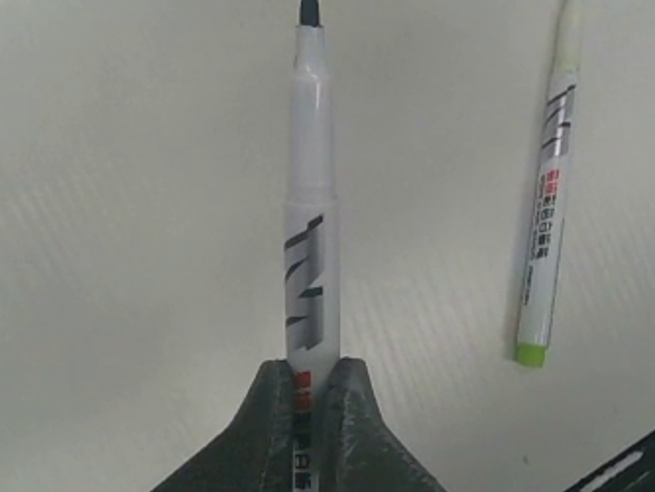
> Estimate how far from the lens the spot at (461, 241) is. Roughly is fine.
25 cm
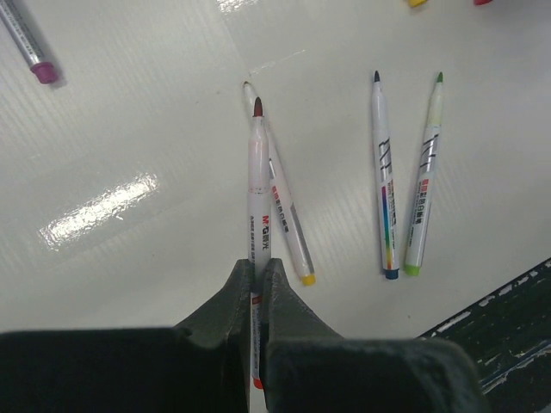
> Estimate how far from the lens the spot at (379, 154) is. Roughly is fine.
21 cm
